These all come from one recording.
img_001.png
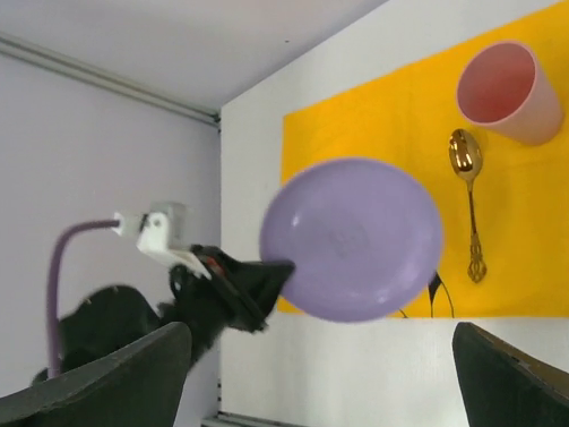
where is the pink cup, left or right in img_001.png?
right

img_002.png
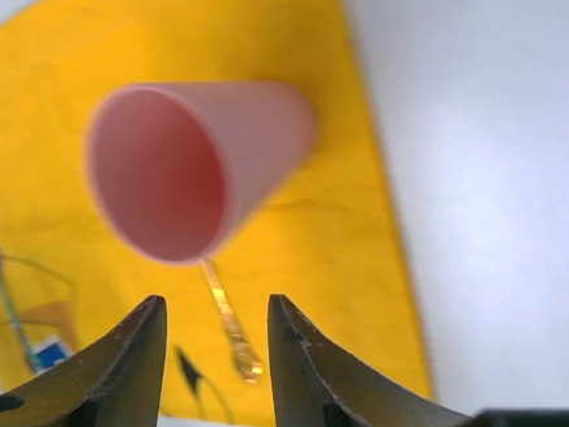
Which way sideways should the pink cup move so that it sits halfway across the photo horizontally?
right

